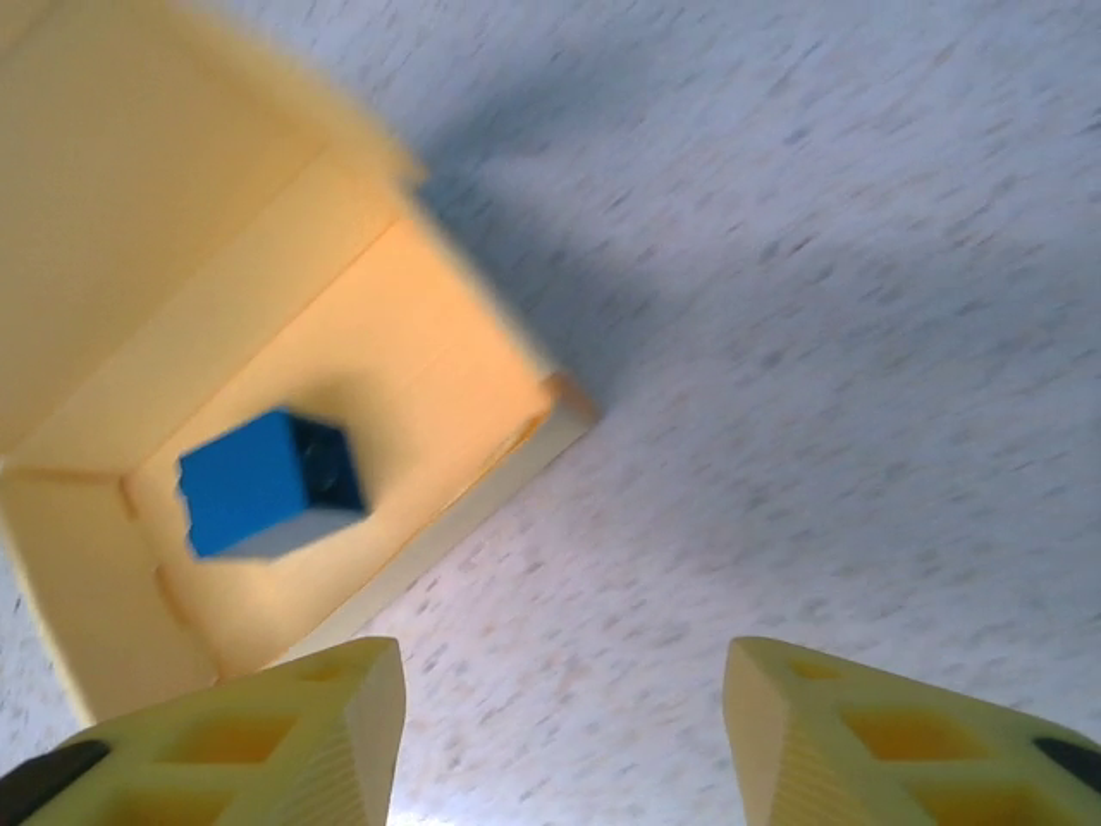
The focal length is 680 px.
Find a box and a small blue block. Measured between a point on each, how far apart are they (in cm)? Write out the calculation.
Box: at (224, 257), depth ≈ 19.6 cm
Small blue block: at (272, 486), depth ≈ 18.4 cm
Offset in the image plane ≈ 6.8 cm
Depth offset = 19.6 − 18.4 = 1.2 cm
Distance = √(offset in the image plane² + depth offset²) = √(6.8² + 1.2²) = 6.9 cm
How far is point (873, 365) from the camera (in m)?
0.18
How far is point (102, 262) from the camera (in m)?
0.17
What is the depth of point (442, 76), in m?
0.23
